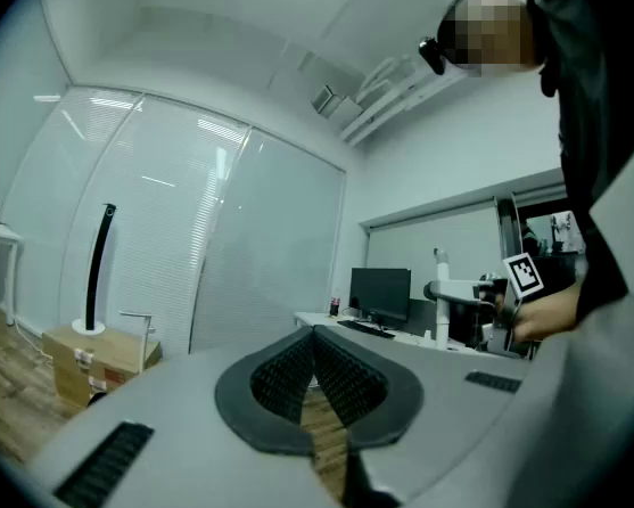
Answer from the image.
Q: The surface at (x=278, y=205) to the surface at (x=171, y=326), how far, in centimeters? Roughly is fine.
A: 125 centimeters.
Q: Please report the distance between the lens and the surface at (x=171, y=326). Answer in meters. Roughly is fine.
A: 0.93 meters.
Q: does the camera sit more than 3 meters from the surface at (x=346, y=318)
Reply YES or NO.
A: NO.
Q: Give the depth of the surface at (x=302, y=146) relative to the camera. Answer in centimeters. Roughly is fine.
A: 154 centimeters.
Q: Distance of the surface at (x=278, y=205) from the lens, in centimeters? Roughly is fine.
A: 141 centimeters.
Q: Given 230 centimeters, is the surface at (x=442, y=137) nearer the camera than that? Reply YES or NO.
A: YES.
